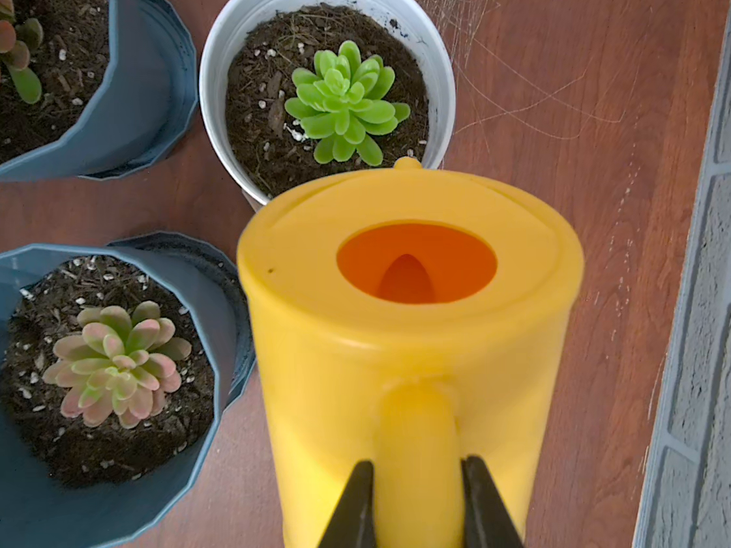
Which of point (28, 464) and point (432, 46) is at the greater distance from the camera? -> point (28, 464)
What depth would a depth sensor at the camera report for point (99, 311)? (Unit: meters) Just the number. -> 0.254
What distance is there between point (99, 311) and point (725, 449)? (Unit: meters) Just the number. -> 0.490
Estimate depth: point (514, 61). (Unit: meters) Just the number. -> 0.350
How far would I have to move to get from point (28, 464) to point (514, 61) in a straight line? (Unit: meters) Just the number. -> 0.413
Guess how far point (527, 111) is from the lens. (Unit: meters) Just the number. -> 0.356
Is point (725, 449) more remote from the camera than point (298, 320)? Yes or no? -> yes
